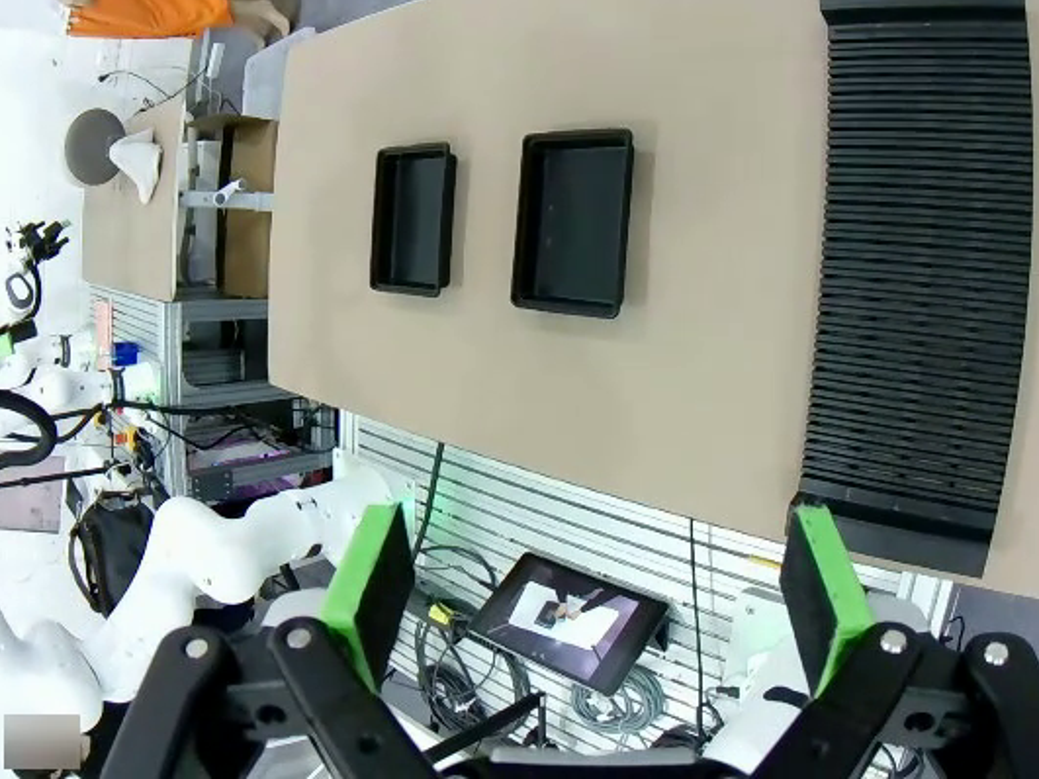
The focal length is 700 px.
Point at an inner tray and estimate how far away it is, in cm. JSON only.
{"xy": [576, 173], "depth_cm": 74.4}
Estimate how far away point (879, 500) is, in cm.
54.7
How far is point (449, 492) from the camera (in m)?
1.092
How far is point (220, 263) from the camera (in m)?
2.214
